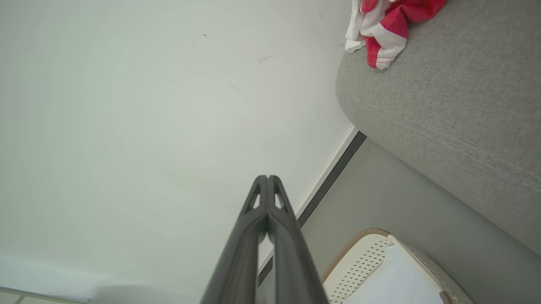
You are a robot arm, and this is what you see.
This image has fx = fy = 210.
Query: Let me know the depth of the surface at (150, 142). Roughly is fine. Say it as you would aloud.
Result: sixty-three centimetres
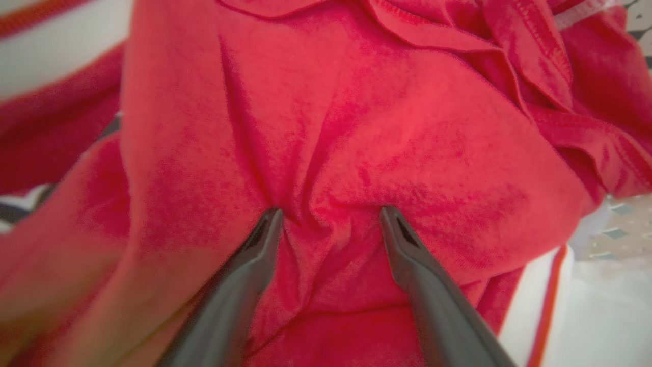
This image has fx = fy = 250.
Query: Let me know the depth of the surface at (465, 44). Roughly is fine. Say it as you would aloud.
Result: eleven centimetres
